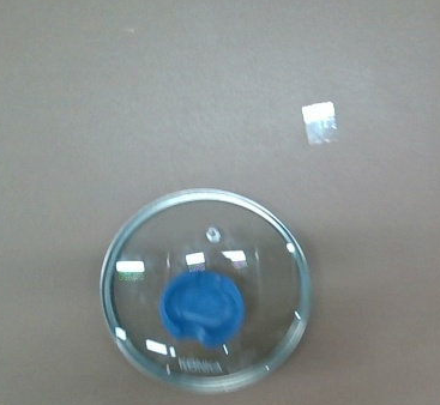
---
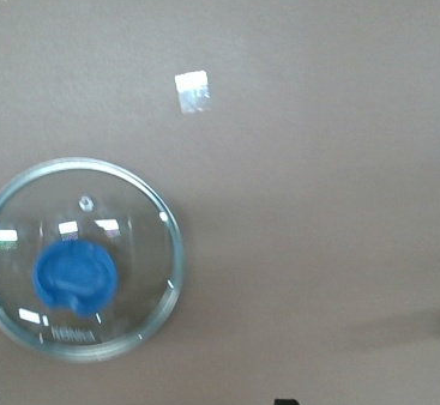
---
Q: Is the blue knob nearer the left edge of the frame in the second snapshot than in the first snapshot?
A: yes
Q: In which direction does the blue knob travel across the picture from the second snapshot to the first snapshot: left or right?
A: right
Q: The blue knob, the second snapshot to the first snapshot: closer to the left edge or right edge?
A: right edge
